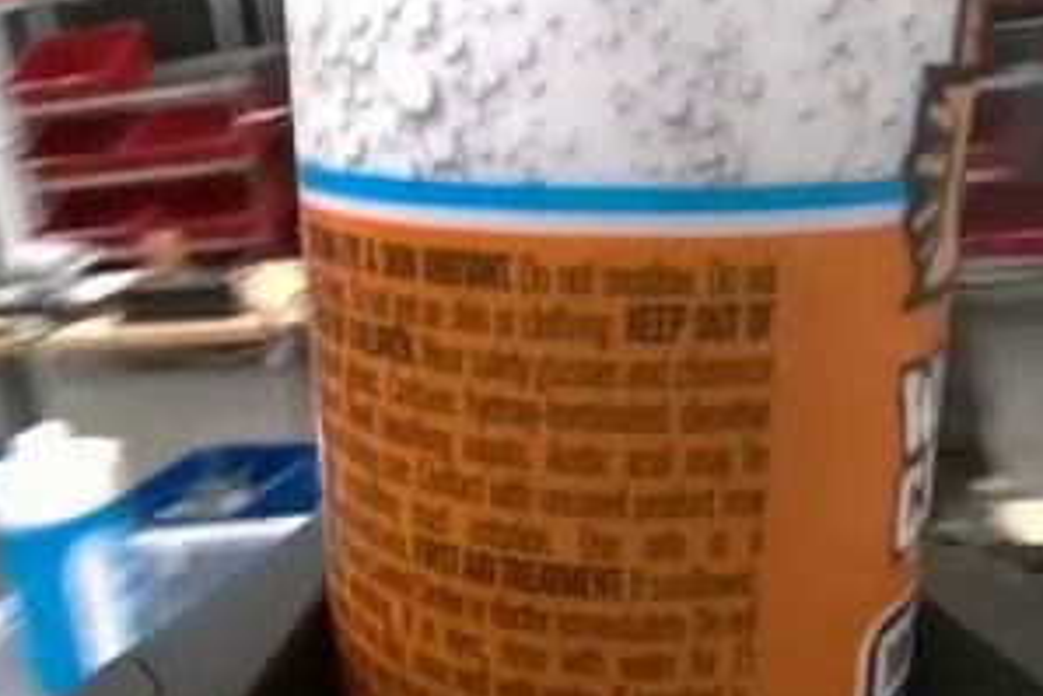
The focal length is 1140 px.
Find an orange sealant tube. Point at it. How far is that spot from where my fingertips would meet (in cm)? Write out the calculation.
Where the fingertips would meet: at (603, 572), depth ≈ 11.0 cm
Orange sealant tube: at (628, 365), depth ≈ 6.3 cm
Ahead = object depth - fingertip depth = 6.3 - 11.0 = -4.7 cm
Right of the fingertips ≈ -0.3 cm
Down from the fingertips ≈ -2.0 cm
Total distance = √(ahead² + right² + down²) = √((-4.7)² + (-0.3)² + (-2.0)²) = 5.1 cm
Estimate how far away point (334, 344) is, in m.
0.07
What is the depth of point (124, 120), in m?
4.93
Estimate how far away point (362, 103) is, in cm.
6.6
